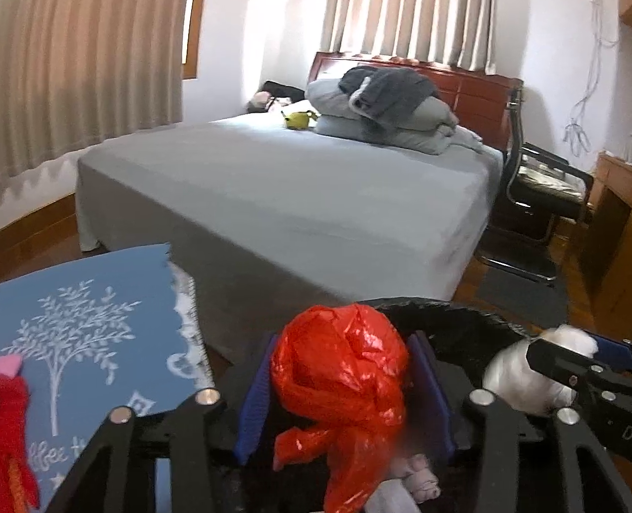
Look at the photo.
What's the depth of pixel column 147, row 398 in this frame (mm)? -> 207 millimetres
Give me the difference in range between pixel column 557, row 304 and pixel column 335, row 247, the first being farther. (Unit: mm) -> 609 millimetres
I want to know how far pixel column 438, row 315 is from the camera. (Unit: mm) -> 297 millimetres
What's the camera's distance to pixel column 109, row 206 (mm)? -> 1006 millimetres
